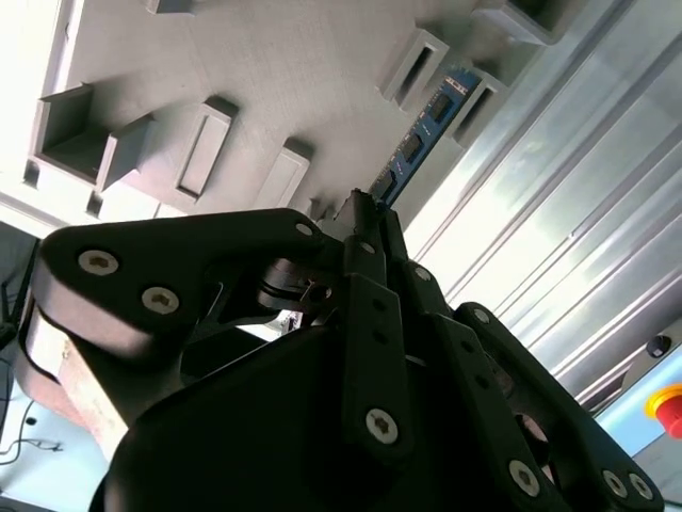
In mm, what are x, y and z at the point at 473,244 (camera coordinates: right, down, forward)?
(88, -5, 277)

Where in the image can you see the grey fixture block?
(216, 129)

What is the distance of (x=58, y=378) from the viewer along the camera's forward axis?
0.08 metres

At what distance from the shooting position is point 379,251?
13.0cm

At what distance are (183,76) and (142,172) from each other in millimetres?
65

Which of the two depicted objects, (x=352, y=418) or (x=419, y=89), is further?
(x=419, y=89)

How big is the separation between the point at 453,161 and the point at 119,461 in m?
0.23

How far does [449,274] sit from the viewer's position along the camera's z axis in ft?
0.95

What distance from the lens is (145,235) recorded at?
3.42 inches

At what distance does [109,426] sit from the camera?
0.223 feet

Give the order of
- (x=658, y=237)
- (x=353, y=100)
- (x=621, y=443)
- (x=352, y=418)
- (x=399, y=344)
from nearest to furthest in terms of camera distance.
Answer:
1. (x=352, y=418)
2. (x=399, y=344)
3. (x=353, y=100)
4. (x=658, y=237)
5. (x=621, y=443)

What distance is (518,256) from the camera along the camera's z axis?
281 millimetres

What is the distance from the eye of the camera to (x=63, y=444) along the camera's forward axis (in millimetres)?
1568

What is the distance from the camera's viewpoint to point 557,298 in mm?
298

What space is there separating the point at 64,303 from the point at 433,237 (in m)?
0.23

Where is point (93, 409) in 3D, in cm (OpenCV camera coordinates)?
(-4.2, 2.7, 7.1)

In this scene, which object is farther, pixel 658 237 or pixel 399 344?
pixel 658 237

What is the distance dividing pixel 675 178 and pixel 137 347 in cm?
30.2
